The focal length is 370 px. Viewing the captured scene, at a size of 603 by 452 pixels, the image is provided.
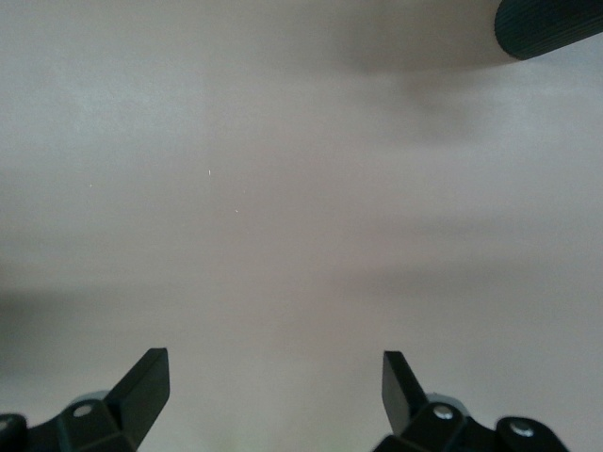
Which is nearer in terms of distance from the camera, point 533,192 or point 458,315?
point 533,192

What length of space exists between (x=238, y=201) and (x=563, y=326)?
56.8cm

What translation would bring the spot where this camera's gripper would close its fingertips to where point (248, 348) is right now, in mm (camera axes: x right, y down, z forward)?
(-79, 137, 425)

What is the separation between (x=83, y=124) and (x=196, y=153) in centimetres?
16.0

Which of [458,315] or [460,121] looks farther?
[458,315]

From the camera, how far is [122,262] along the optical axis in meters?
0.550

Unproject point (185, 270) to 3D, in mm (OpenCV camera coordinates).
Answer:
(-181, 66, 556)

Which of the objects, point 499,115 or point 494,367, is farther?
point 494,367

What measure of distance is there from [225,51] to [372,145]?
0.791 feet

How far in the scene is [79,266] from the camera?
0.549m

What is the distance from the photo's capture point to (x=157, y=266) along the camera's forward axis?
55.3 cm

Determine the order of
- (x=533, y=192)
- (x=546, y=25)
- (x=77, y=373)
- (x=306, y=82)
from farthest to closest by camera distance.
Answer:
(x=77, y=373)
(x=533, y=192)
(x=306, y=82)
(x=546, y=25)

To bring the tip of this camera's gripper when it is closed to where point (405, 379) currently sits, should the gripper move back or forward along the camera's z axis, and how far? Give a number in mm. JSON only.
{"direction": "back", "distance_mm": 42}

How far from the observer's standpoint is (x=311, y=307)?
0.577 metres

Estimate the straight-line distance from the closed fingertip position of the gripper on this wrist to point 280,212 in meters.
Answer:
0.388

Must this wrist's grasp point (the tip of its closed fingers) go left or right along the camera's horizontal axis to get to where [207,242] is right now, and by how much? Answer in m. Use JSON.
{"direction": "left", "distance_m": 0.134}

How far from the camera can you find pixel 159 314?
0.570m

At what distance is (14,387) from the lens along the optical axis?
1.929 ft

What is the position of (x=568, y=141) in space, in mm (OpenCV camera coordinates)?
(393, -127, 536)

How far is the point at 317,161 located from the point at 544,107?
338 mm

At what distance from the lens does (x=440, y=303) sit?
583 mm

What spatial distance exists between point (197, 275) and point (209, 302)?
48mm

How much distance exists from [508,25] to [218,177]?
0.437 metres

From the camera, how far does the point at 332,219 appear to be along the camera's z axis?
0.548 meters

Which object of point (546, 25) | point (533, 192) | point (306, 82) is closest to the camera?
point (546, 25)

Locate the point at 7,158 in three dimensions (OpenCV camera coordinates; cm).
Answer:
(-42.1, -9.8, 51.2)

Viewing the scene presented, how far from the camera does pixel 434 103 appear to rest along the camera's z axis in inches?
20.37
